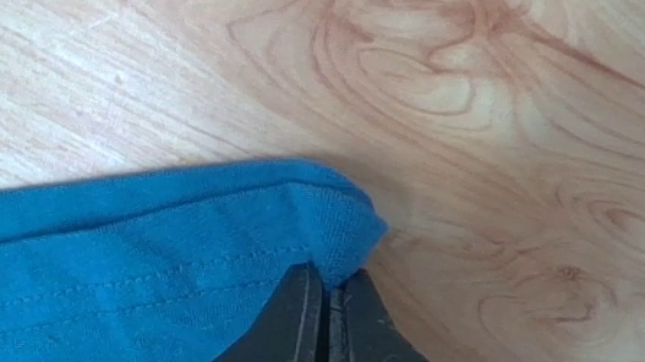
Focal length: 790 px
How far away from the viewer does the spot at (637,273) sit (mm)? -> 147mm
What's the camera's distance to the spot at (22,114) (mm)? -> 158mm
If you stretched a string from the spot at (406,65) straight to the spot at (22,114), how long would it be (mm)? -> 77mm
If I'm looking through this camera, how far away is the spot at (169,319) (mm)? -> 161mm
